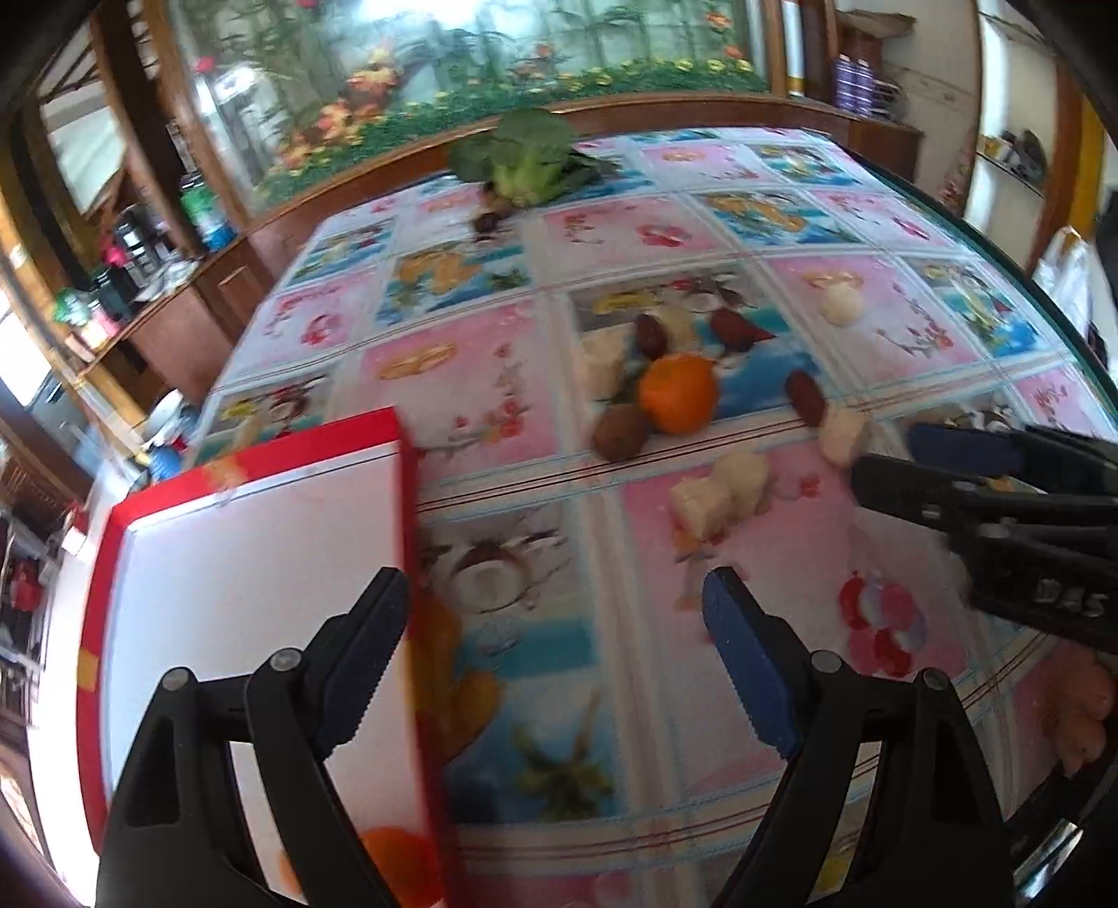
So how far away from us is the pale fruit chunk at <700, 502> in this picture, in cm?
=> about 13.6 centimetres
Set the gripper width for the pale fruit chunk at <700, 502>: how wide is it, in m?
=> about 0.020 metres
